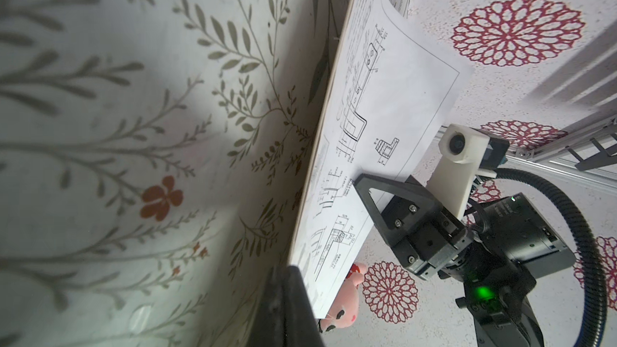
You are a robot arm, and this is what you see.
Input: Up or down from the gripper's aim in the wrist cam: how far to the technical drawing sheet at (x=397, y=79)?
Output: Up by 41 millimetres
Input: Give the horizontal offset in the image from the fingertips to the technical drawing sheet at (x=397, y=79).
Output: Right by 99 millimetres
